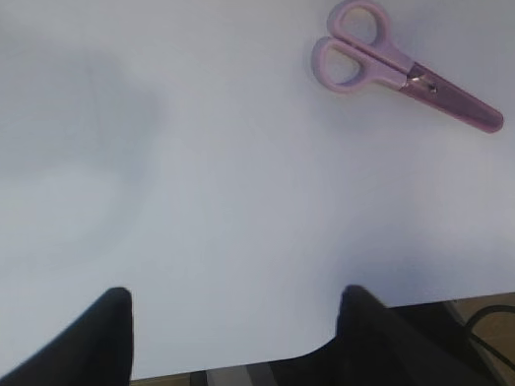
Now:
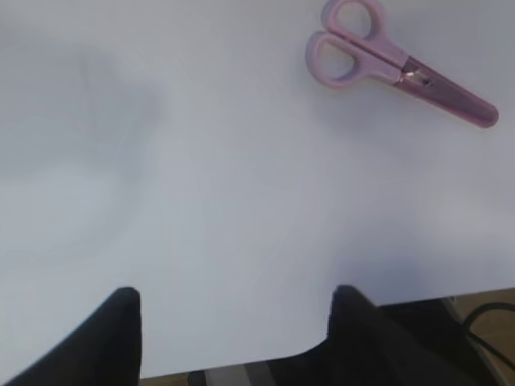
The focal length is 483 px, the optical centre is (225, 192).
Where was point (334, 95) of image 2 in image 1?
[339, 99]
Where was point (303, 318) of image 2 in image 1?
[307, 321]
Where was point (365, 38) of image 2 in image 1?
[371, 44]
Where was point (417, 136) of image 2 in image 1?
[421, 141]
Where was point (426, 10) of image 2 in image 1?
[432, 16]
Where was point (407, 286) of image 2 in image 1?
[410, 289]
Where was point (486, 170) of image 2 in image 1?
[490, 175]
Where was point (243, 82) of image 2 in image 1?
[250, 86]
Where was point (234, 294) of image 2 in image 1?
[239, 297]
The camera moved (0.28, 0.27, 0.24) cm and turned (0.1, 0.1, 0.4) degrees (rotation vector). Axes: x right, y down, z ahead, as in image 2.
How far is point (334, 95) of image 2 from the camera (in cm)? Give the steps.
Match in image 1: (339, 99)
Lens distortion: small
With the camera's turn undone = (339, 99) rotated by (-0.1, -0.1, -0.4) degrees = (337, 99)
Disparity in y = 99 − 95 = 4 px, too small to triangulate
Depth by eye ≈ 28.8 cm
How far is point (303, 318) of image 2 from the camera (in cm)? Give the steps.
Match in image 1: (307, 321)
Lens distortion: small
With the camera's turn undone = (307, 321) rotated by (-0.1, -0.1, -0.4) degrees = (307, 321)
Disparity in x = 307 − 303 = 4 px, too small to triangulate
Depth by eye ≈ 30.5 cm
